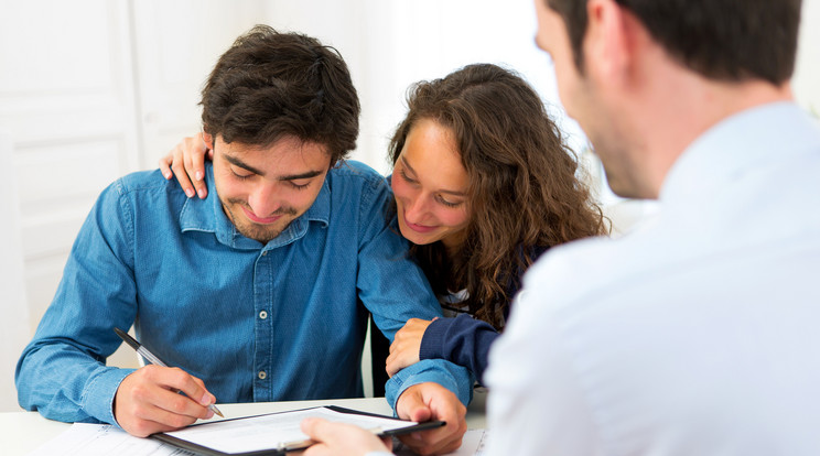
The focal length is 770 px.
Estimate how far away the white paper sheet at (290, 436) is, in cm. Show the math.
Opposite edges: (154, 437), (416, 423)
Physical size ≈ 37.9 cm
Size in pixels = sqrt((416 - 154)^2 + (437 - 423)^2) = 262 px
Depth = focal length * physical size / size in pixels = 770 * 37.9 / 262 = 111.4 cm
